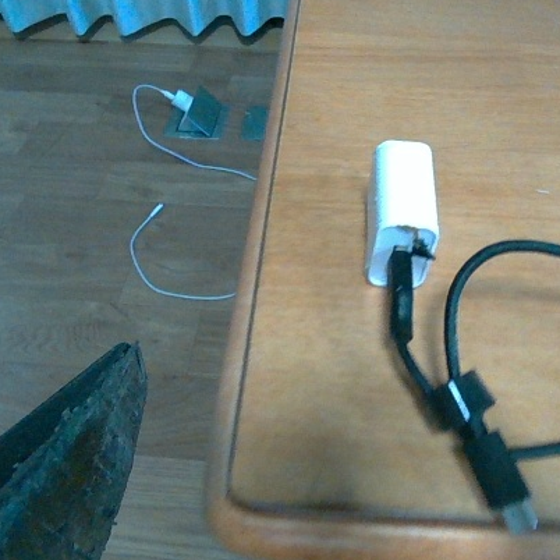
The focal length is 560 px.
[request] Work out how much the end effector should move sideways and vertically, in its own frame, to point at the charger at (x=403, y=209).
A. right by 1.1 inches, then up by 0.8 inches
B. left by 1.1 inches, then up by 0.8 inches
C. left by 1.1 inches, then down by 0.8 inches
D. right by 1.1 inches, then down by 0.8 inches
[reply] D
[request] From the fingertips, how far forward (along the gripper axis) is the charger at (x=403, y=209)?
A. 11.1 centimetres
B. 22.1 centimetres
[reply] A
